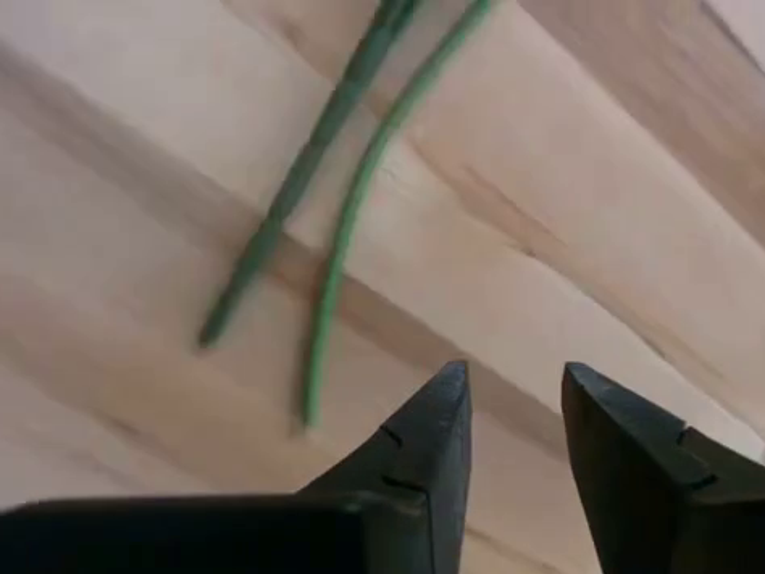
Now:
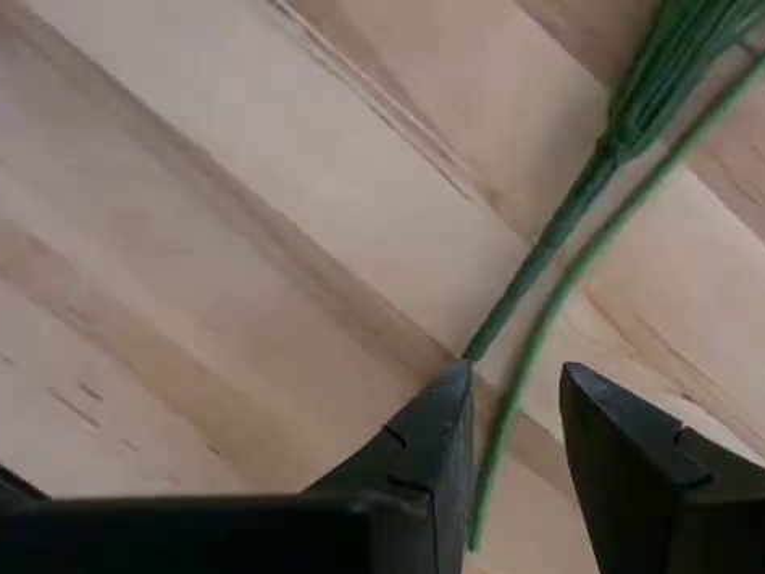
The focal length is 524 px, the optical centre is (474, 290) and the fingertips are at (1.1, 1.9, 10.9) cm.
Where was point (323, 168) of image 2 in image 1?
out of view
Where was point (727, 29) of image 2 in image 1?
out of view
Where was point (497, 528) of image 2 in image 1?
[332, 399]
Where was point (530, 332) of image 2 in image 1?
[349, 188]
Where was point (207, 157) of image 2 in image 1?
out of view
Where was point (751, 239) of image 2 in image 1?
[585, 81]
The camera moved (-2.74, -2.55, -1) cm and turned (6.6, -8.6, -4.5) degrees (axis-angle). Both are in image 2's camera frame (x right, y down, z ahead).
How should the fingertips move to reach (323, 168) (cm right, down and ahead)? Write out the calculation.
Same point in image 1: out of view, so can't triangulate
Depth by eye ≈ 14.5 cm
Right of the camera = (x − centre x) × depth ÷ focal length = (323 − 474) × 14.5 ÷ 524 = -4.2 cm
Down from the camera = (y − centre y) × depth ÷ focal length = (168 − 290) × 14.5 ÷ 524 = -3.4 cm
From the fingertips = (right, down, depth) − fingertips = (-4.2, -3.4, 14.5) − (1.1, 1.9, 10.9) = (-5.3, -5.3, 3.6) cm
Between the fingers? no
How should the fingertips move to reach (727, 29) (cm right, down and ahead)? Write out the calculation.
Same point in image 1: out of view, so can't triangulate
Depth by eye ≈ 14.9 cm
Right of the camera = (x − centre x) × depth ÷ focal length = (727 − 474) × 14.9 ÷ 524 = 7.2 cm
Down from the camera = (y − centre y) × depth ÷ focal length = (29 − 290) × 14.9 ÷ 524 = -7.4 cm
From the fingertips = (right, down, depth) − fingertips = (7.2, -7.4, 14.9) − (1.1, 1.9, 10.9) = (6.1, -9.3, 4.0) cm
Between the fingers? no
